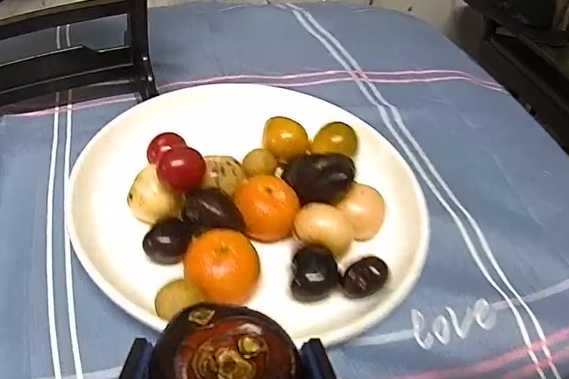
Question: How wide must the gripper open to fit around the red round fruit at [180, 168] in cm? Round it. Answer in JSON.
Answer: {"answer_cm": 3}

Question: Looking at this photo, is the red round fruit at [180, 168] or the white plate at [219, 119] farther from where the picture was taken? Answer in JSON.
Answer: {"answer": "white plate"}

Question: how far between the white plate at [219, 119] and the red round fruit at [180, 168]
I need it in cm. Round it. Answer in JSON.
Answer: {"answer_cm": 12}

